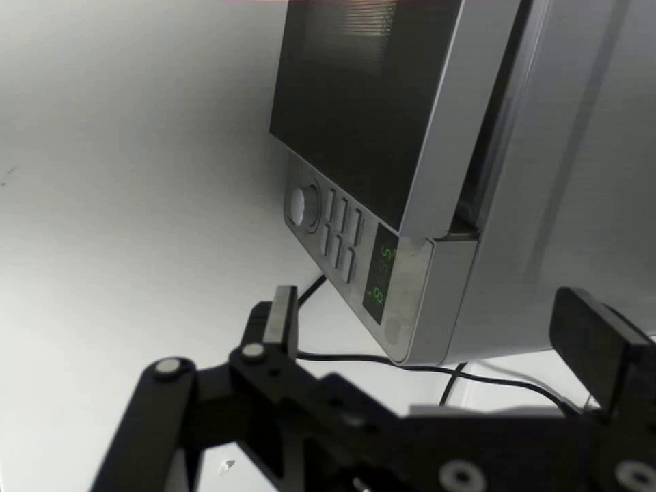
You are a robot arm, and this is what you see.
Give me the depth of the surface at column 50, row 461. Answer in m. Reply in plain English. The camera sees the surface at column 50, row 461 at a depth of 0.486 m.
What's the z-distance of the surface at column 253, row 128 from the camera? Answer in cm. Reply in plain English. The distance from the camera to the surface at column 253, row 128 is 42.1 cm.
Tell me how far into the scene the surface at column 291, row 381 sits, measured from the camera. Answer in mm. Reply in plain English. The camera is separated from the surface at column 291, row 381 by 101 mm.
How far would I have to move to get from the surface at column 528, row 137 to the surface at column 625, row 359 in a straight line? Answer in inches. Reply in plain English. The 3D distance between the surface at column 528, row 137 and the surface at column 625, row 359 comes to 4.8 in.
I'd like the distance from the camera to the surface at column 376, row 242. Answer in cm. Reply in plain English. The range from the camera to the surface at column 376, row 242 is 27.6 cm.
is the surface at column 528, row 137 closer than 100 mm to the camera no
